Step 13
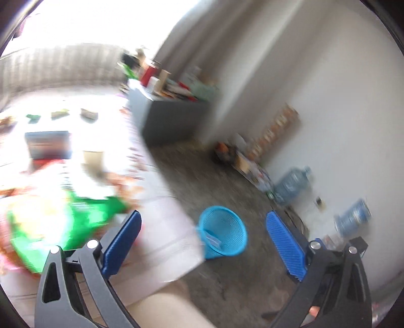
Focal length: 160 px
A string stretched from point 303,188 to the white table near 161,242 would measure 1451 mm.
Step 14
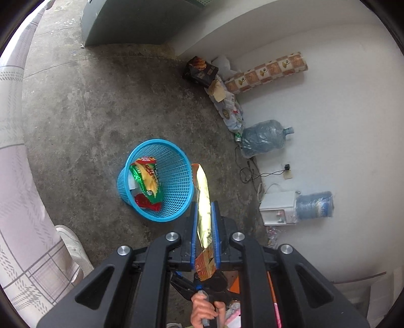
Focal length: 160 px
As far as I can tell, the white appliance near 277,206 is 1341 mm from the camera.
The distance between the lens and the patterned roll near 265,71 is 941 mm.
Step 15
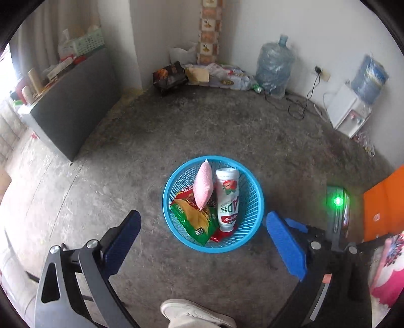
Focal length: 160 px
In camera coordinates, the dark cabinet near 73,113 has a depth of 544 mm.
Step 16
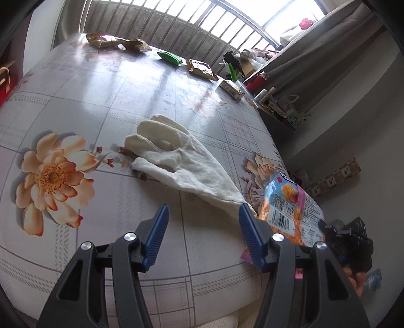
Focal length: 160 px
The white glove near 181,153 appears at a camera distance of 166 mm.
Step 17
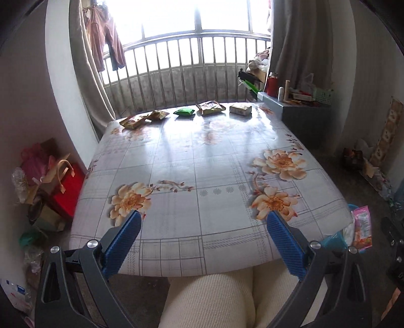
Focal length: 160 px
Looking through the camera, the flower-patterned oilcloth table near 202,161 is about 355 mm away.
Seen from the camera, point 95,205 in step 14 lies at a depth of 453 mm.
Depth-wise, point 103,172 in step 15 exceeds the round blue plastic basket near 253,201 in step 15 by 218 mm.
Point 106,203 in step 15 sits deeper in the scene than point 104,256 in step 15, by 480 mm.
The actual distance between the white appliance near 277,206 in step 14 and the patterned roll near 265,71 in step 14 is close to 1195 mm.
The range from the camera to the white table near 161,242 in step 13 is 252 mm.
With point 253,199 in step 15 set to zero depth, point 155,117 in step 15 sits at 386 mm.
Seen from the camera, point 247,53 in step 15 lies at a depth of 950 mm.
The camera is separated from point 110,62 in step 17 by 1451 mm.
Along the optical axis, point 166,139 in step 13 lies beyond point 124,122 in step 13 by 752 mm.
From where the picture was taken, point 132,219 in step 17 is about 95 mm away.
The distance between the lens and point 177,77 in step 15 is 785 mm.
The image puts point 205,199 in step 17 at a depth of 275 mm.
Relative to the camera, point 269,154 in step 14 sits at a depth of 1438 mm.
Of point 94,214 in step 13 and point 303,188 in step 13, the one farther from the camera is point 303,188 in step 13.
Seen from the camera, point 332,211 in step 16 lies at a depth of 1228 mm.
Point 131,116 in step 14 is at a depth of 610 mm.
